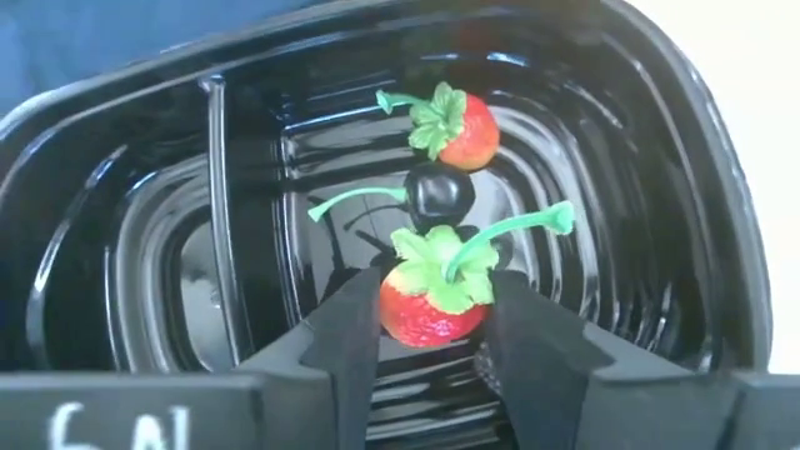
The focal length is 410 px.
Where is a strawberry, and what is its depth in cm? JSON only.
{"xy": [456, 133], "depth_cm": 13.5}
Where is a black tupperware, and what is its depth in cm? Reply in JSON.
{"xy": [159, 231], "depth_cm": 15.8}
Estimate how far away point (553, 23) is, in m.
0.114
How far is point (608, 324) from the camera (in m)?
0.136
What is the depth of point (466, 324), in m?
0.100
